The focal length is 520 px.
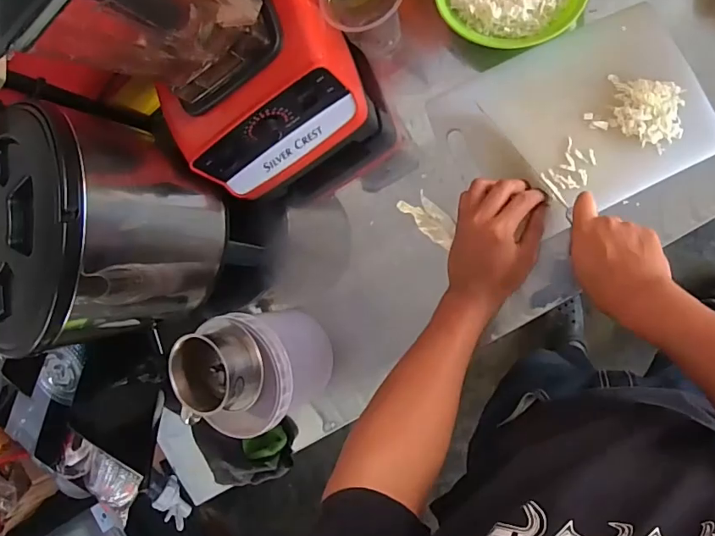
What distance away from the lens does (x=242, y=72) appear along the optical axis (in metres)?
0.481

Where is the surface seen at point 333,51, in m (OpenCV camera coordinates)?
(-0.038, -0.221, 0.513)

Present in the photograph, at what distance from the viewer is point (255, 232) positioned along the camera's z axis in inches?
26.64

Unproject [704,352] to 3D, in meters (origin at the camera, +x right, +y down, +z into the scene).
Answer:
(0.263, 0.067, 0.332)

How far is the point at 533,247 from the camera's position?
20.47 inches

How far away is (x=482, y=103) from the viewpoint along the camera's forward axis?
56.7 centimetres

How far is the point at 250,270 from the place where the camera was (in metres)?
0.668

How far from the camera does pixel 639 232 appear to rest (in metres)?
0.439

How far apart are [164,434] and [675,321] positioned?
0.739 m

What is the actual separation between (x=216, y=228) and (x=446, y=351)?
0.304 m

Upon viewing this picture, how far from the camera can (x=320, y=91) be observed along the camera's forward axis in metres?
0.504

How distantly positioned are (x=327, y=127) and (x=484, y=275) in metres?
0.229

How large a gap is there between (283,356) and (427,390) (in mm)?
151

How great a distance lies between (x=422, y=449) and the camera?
0.429 m

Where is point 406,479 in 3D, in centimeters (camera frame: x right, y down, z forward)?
(3.2, 17.3, 40.6)

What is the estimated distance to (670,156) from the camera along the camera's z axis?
48.8 centimetres
